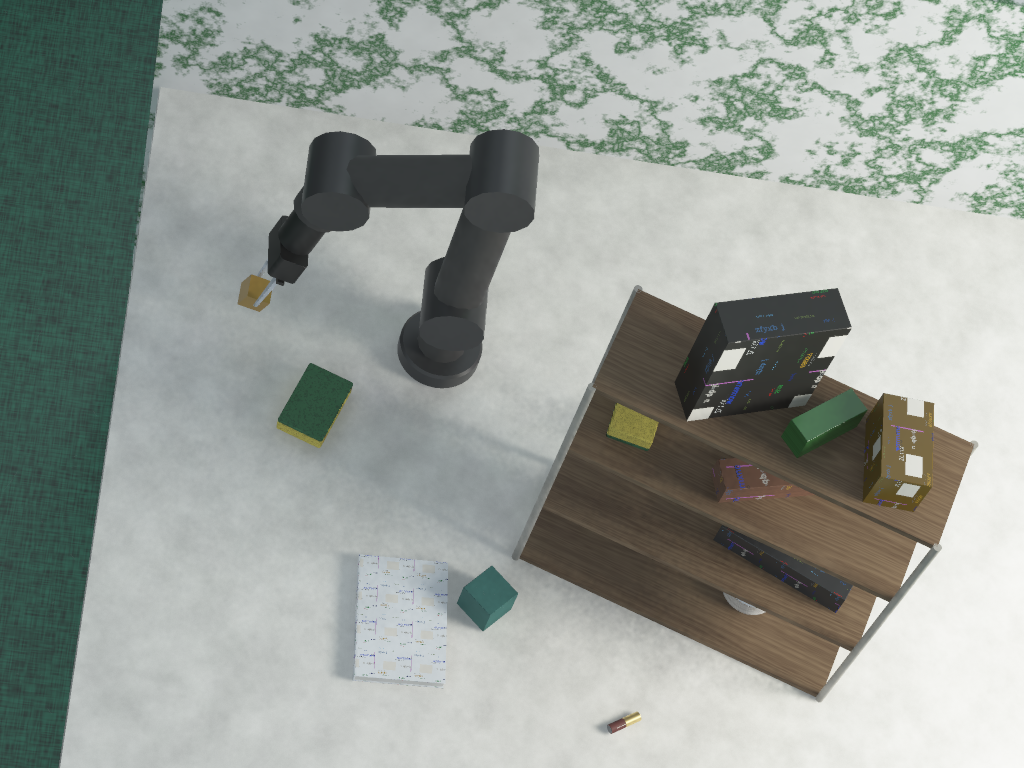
What is the Euclidean distance between the cube near 487,598 and the point at 475,617 (centimeters)? No need to be exact. -> about 4 cm
Work out how far the block near 824,423 is from the box near 898,452. Report lengths in centimeters. No need to be exact. -> about 10 cm
Range to the cube near 487,598 (centimeters)? No need to be exact. -> about 351 cm
